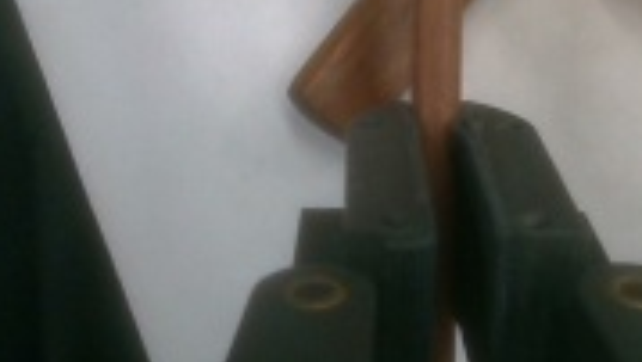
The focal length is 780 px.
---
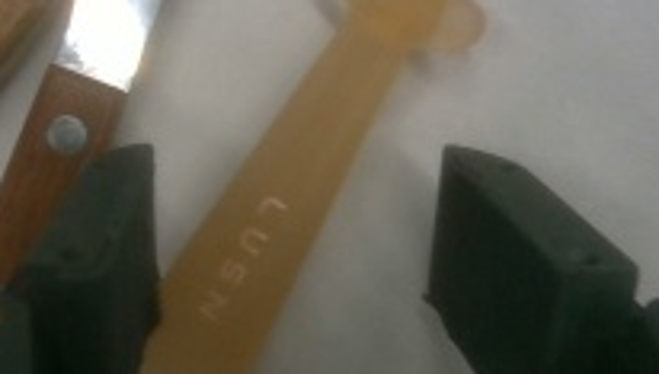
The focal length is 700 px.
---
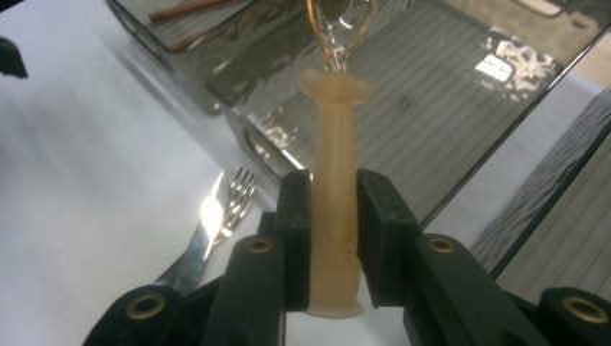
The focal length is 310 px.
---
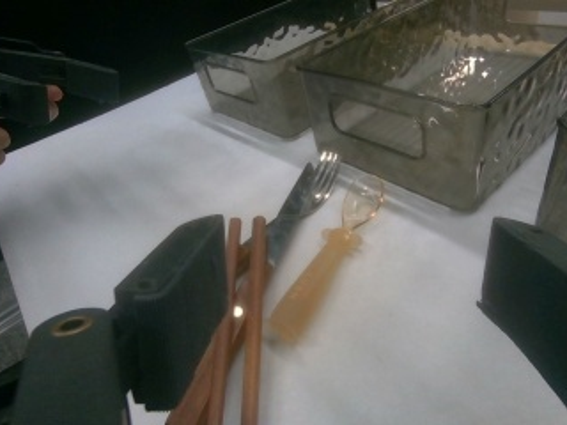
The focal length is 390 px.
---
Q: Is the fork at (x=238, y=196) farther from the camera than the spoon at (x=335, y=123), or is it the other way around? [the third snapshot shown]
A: the fork
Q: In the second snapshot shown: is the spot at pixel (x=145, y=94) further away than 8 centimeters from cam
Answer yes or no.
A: yes
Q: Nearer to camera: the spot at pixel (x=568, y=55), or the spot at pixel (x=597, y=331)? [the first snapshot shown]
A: the spot at pixel (x=597, y=331)
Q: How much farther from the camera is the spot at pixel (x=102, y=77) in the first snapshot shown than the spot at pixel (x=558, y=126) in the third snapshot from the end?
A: 2.3 centimeters
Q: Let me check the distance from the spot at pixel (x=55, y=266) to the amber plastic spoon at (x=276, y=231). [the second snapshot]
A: approx. 4.0 centimeters
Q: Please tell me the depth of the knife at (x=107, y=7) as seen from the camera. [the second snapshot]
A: approx. 10.6 centimeters
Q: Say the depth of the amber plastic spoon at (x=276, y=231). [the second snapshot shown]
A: approx. 10.0 centimeters
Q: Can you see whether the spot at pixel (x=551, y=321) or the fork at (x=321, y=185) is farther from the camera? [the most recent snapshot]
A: the fork at (x=321, y=185)
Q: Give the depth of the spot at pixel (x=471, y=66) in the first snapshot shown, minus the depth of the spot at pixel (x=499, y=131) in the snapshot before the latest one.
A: -11.9 centimeters
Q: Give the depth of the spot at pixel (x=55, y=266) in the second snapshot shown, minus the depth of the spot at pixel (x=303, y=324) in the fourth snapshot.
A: -13.6 centimeters
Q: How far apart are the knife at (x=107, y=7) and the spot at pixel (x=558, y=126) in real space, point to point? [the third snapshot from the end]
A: approx. 7.6 centimeters
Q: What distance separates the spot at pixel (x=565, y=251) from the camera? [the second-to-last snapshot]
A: approx. 21.1 centimeters
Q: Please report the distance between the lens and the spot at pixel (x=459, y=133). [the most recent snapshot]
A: approx. 20.5 centimeters
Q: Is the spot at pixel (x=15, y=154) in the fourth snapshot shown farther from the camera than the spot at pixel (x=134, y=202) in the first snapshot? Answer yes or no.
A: yes
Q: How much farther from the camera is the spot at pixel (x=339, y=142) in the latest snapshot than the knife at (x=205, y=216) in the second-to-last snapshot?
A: 6.2 centimeters
